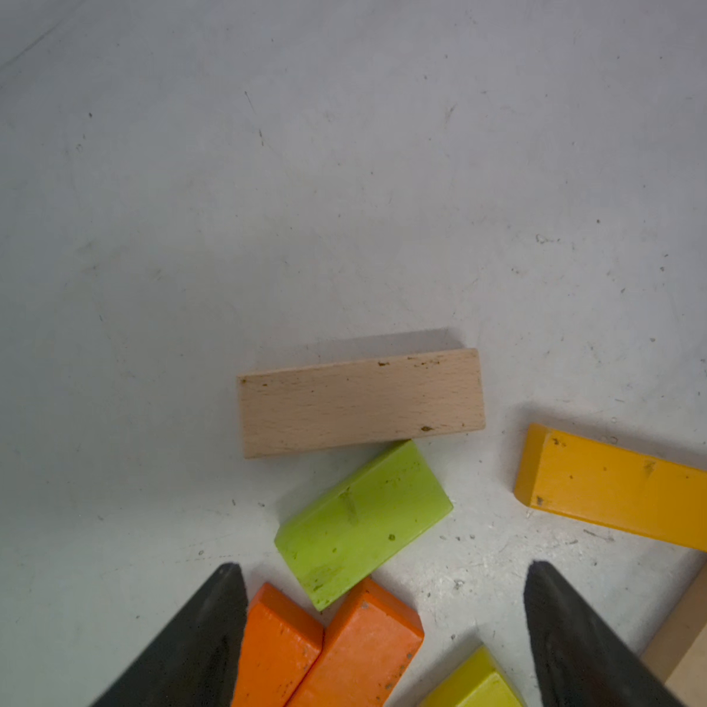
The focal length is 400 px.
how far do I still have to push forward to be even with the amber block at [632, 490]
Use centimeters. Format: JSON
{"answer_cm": 5.3}
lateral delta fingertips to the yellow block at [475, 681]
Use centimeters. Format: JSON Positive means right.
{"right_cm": 3.8}
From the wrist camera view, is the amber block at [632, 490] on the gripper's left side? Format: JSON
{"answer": false}
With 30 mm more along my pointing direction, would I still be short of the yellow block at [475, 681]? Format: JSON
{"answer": false}
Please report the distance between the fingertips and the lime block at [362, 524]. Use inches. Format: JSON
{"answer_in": 2.0}
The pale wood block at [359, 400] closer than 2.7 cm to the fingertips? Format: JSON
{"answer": false}
